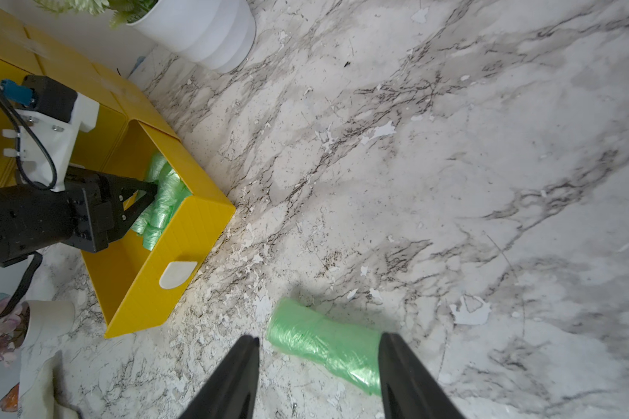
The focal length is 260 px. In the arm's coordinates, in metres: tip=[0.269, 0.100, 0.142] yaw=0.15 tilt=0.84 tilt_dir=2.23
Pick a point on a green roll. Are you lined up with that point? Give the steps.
Green roll: pixel (342, 346)
Where the gripper would land if it went straight down: (392, 309)
Error right in the picture ≈ -0.033 m
Error up in the picture ≈ -0.023 m
Picture right, in the arm's axes = (cos(yaw), sin(yaw)) = (cos(0.15), sin(0.15)) = (0.989, 0.149)
Picture up, in the arm's axes = (-sin(yaw), cos(yaw)) = (-0.149, 0.989)
Move = error right × picture right + error up × picture up = -0.033 × (0.989, 0.149) + (-0.023) × (-0.149, 0.989) = (-0.029, -0.028) m
Target = tip + move = (0.269, 0.100) + (-0.029, -0.028) = (0.240, 0.072) m
Length of the move = √((-0.029)² + (-0.028)²) = 0.040 m
Lined up (within 0.02 m)? 0.040 ≥ 0.02, so no
